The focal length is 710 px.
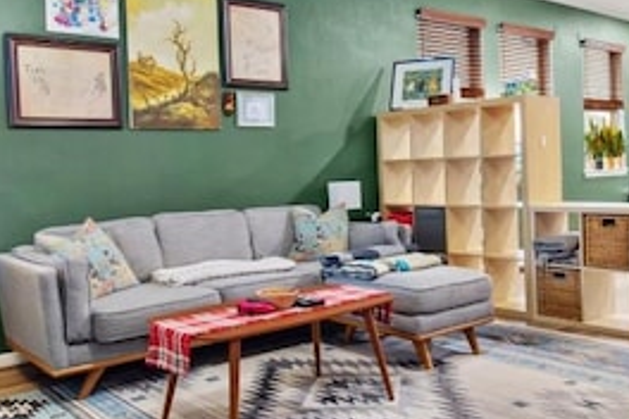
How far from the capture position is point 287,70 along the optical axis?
5.31 metres

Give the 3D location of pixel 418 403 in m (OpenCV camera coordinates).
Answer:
(0.48, 0.88, 3.20)

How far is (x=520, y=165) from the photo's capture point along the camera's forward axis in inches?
181

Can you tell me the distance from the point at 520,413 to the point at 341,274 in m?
1.39

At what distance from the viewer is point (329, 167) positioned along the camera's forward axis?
18.5ft

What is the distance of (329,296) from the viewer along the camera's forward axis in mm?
3393

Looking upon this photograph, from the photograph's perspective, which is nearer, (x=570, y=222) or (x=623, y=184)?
(x=570, y=222)

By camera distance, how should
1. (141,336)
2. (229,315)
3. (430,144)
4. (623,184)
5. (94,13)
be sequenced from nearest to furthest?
(229,315) → (141,336) → (94,13) → (430,144) → (623,184)

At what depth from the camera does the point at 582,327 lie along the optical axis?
4310mm

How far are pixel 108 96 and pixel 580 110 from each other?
532 cm

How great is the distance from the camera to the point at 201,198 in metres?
4.98

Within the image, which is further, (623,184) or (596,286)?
(623,184)

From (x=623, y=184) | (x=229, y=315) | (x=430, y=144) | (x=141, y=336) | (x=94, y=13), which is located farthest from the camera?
(x=623, y=184)

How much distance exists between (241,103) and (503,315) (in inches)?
93.5

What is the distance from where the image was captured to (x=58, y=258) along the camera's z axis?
3638mm

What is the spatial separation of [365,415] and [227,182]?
243cm

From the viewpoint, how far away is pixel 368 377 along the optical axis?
3644 mm

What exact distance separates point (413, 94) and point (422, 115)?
286mm

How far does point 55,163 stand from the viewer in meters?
4.40

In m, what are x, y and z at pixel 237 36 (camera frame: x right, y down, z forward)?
(-0.52, -1.22, 5.02)

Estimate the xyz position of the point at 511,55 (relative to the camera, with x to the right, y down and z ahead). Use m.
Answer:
(2.04, -1.59, 7.05)

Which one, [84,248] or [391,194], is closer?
[84,248]

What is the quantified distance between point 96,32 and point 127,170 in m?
0.87
